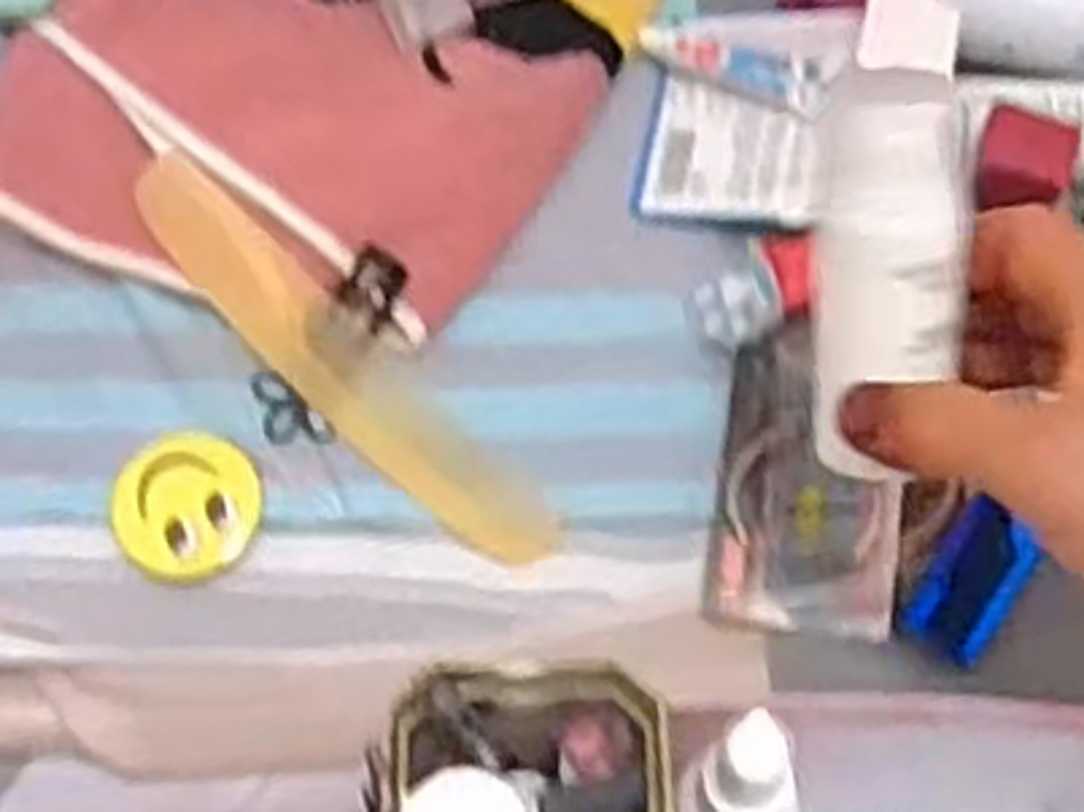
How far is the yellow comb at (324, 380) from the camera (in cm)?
52.1
